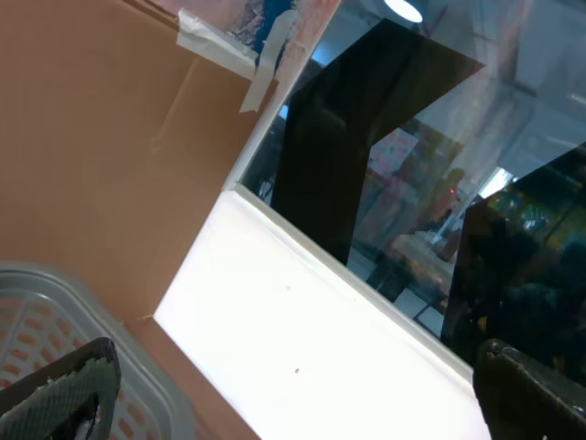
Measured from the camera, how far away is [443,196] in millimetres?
672

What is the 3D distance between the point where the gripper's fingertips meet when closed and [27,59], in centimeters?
48.5

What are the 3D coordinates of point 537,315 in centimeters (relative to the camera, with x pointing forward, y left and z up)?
(61.5, -38.3, -15.0)

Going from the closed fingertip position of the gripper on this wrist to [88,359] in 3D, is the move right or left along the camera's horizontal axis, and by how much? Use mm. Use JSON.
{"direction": "left", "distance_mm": 43}

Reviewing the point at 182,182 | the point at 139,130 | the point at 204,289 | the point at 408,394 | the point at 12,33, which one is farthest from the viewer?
the point at 204,289

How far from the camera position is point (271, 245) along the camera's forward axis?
0.814 m

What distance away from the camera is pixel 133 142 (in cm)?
59.7

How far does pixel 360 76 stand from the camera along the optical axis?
734 mm

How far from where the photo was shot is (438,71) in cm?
67.0

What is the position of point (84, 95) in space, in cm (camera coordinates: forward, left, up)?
(49.9, 26.3, 15.7)

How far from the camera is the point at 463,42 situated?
65.2 centimetres

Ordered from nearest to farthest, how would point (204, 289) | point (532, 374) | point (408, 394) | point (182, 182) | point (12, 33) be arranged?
point (532, 374), point (12, 33), point (408, 394), point (182, 182), point (204, 289)

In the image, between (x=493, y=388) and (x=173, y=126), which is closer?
(x=493, y=388)

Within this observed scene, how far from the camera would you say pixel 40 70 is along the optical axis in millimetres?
443

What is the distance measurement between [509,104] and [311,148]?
34.8 cm

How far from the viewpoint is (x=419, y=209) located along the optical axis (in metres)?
0.692

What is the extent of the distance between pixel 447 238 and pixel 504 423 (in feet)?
2.059

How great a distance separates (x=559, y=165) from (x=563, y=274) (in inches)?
6.53

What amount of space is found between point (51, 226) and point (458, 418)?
2.287 feet

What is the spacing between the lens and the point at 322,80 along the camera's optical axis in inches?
30.24

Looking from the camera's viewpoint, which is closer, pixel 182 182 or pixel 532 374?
pixel 532 374

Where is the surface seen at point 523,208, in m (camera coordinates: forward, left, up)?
(0.619, -0.362, 0.018)

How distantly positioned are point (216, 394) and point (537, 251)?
665 millimetres

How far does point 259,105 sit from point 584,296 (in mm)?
630

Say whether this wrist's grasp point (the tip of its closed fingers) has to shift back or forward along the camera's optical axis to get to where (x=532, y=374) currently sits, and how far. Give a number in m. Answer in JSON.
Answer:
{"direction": "back", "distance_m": 0.021}

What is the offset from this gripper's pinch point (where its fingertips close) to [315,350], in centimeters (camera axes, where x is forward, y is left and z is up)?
(65.8, -4.3, -21.3)

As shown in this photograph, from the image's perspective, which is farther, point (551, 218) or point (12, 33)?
point (551, 218)
